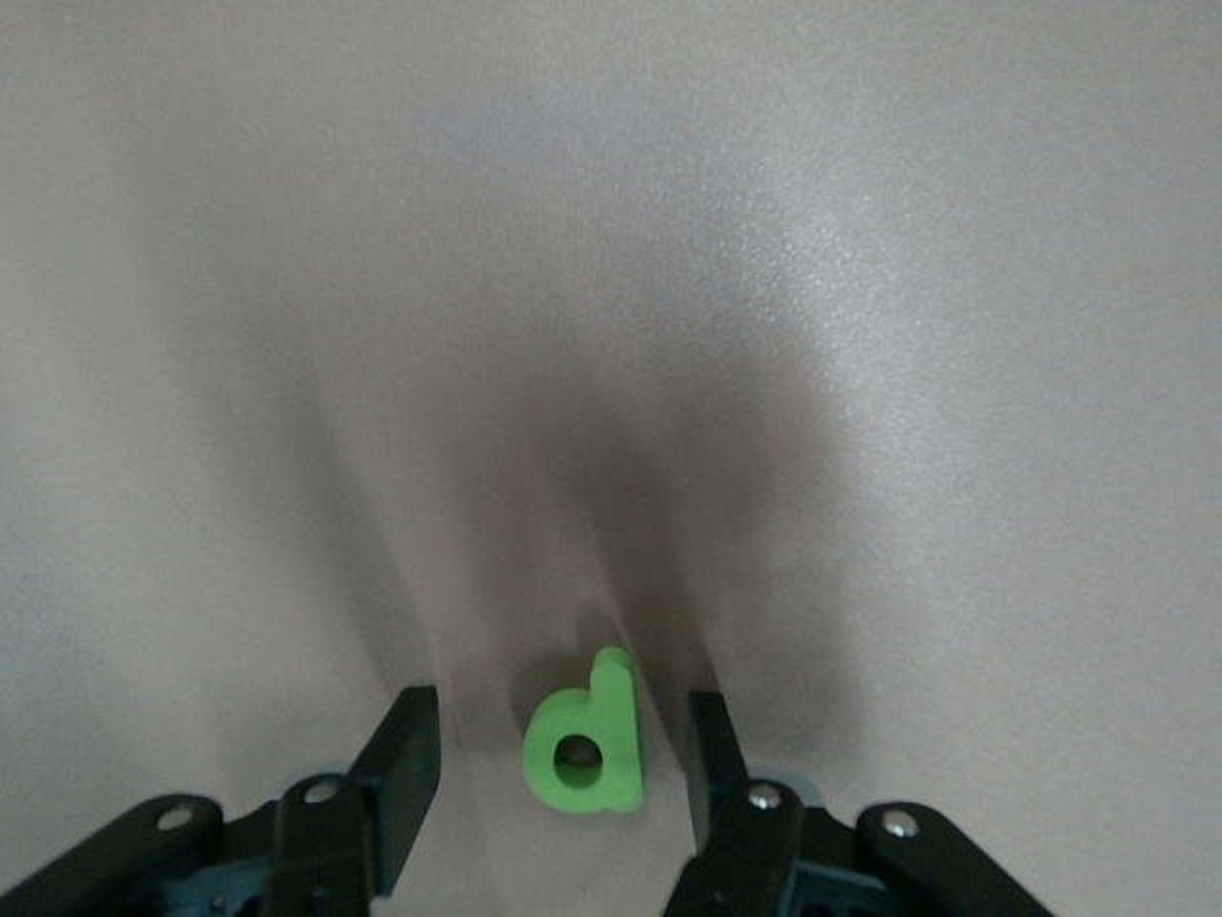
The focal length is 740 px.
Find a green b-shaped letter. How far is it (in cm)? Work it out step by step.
Position in the image: (600, 715)
Edges: (527, 730), (638, 730)
Size in the image = 638 - 527 = 111 px
Actual size ~ 2.2 cm
Depth = focal length * actual size / size in the image = 740 * 2.2 / 111 = 14.7 cm
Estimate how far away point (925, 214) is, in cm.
13.5
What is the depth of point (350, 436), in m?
0.150
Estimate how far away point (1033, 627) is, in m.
0.144
